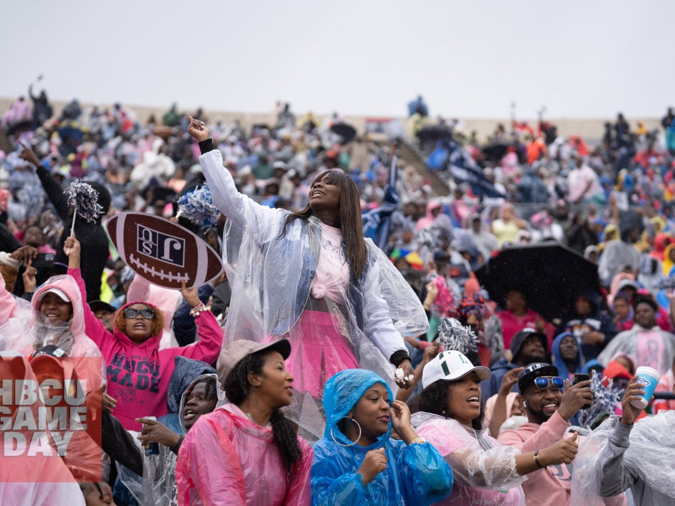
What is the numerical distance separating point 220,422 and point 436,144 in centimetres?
2356

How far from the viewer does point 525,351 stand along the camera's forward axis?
25.3 ft

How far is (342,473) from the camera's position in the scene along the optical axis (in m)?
4.27

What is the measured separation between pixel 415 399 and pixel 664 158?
75.8 feet

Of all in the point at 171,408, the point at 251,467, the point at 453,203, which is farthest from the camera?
the point at 453,203

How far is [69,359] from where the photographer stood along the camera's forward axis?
5590 mm

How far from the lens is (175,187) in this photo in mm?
19389

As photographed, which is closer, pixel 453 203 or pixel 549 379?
pixel 549 379

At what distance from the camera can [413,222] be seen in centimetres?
1666

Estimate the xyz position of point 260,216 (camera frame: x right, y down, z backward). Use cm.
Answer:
(-43, -20, -513)

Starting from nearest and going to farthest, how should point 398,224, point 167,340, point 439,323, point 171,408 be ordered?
point 171,408
point 167,340
point 439,323
point 398,224

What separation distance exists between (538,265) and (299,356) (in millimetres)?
5874

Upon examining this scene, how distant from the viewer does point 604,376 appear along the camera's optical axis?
8.13m

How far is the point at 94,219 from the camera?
7.30 metres

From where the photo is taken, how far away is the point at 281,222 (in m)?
5.18

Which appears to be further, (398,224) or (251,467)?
(398,224)

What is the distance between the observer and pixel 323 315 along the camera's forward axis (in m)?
5.08

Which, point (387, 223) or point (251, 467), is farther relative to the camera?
point (387, 223)

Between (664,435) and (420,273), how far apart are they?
5.48 m

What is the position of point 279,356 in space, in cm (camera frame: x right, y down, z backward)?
(-27, 48, -435)

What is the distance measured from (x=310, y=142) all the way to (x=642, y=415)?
20.6 m

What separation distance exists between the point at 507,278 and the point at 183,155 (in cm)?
1468

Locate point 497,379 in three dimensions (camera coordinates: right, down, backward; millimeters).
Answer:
(1297, 1027, -7559)
